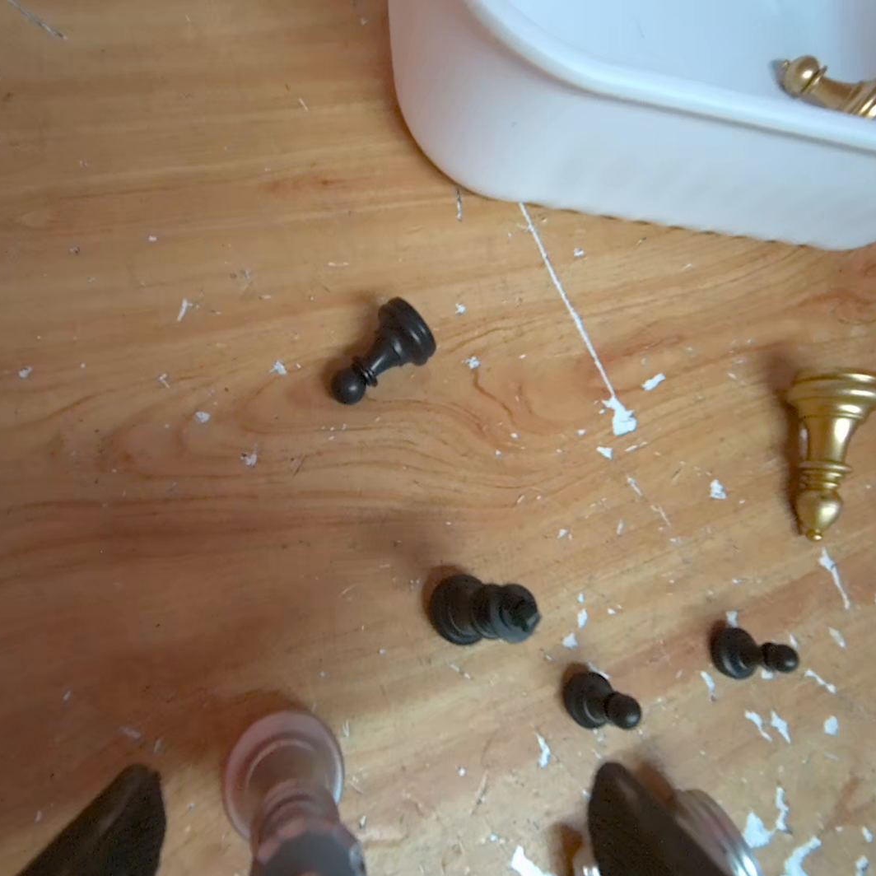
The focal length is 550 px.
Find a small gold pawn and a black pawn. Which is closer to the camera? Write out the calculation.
Small gold pawn: pixel (832, 399), depth ≈ 19.3 cm
Black pawn: pixel (403, 341), depth ≈ 16.4 cm
Comparison: 16.4 < 19.3
Answer: black pawn
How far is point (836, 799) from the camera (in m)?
0.187
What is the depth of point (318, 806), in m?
0.096
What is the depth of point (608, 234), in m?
0.210
